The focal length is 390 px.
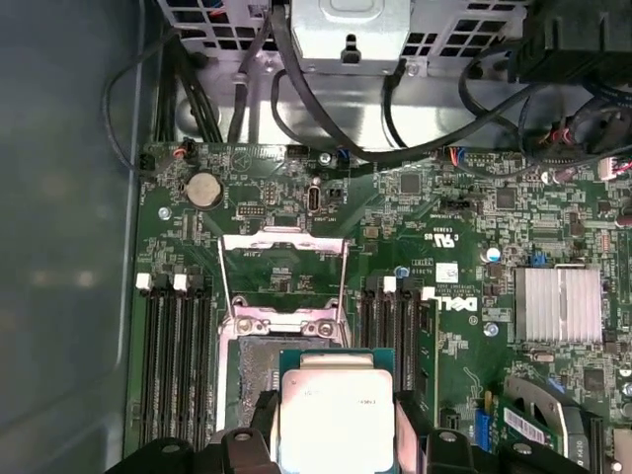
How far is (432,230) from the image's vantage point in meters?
0.237

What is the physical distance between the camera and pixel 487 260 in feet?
0.758

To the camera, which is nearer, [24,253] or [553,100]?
[24,253]

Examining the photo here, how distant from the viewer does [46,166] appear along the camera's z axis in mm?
159

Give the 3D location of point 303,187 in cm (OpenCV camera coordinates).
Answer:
(-0.7, -3.4, 23.8)

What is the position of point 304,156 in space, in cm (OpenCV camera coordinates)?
(-0.6, -5.2, 23.7)

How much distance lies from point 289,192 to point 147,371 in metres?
0.134

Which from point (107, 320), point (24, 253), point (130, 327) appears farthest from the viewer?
point (130, 327)

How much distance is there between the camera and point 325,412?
148 mm

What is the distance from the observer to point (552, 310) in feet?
0.723

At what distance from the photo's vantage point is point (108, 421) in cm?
21.3

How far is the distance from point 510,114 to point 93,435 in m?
0.300

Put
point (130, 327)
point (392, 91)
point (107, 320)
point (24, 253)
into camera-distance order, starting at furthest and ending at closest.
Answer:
1. point (392, 91)
2. point (130, 327)
3. point (107, 320)
4. point (24, 253)

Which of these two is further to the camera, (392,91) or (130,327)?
(392,91)

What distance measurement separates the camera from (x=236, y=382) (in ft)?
0.742

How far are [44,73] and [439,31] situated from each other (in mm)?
201

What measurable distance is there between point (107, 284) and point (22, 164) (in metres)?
0.082

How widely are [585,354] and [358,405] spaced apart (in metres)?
0.168

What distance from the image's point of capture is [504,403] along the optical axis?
0.202 metres

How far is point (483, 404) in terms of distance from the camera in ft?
0.750

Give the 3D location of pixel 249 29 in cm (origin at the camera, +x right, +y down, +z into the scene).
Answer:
(-3.8, -12.6, 22.9)

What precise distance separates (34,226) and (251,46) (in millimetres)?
161

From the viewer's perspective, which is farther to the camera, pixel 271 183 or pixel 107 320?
pixel 271 183
